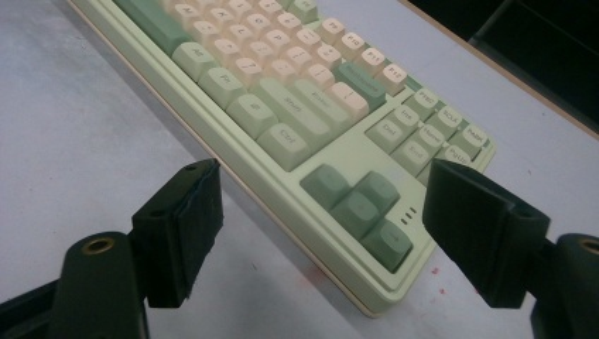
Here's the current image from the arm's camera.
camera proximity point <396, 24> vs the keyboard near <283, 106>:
the keyboard near <283, 106>
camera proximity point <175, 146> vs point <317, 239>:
point <317, 239>
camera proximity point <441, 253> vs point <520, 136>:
point <441, 253>
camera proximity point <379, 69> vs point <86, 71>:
point <86, 71>
